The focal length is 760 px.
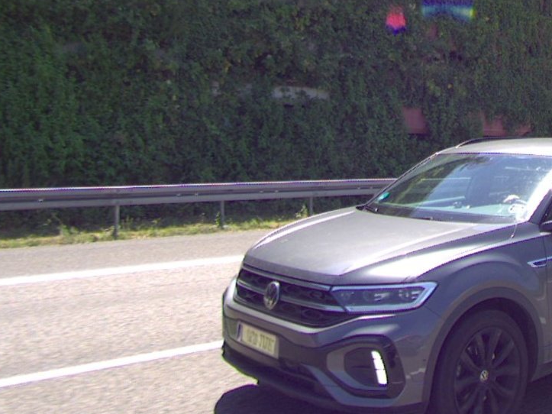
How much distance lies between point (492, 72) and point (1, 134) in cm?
1410

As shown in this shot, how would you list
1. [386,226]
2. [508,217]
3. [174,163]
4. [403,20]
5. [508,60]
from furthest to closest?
[508,60] > [403,20] > [174,163] > [386,226] > [508,217]

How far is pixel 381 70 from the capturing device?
66.4 feet

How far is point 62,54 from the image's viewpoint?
15.7 meters

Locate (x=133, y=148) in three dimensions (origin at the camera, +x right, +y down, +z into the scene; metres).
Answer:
(-2.85, -1.18, 16.12)

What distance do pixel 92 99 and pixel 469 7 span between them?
12.1 m

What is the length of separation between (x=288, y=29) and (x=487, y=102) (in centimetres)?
705

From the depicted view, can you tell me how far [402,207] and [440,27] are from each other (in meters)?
17.6

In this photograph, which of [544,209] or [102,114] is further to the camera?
[102,114]

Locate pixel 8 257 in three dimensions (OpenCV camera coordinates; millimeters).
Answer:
(-3427, 609, 10643)

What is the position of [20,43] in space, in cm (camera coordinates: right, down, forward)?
(-479, -303, 1522)

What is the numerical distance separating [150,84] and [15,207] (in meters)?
5.14

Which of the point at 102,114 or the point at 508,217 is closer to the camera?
the point at 508,217

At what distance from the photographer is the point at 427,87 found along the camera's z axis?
21.0m

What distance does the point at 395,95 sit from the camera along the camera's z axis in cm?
1980

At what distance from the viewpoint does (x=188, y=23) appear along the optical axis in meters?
17.2

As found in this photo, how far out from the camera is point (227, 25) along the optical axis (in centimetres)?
1786

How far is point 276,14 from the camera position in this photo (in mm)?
18469

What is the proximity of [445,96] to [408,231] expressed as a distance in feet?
56.0

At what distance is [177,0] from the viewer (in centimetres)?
1725

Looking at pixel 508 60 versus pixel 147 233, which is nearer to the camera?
pixel 147 233

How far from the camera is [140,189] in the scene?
43.9 feet

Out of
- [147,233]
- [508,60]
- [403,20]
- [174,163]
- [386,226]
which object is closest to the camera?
[386,226]
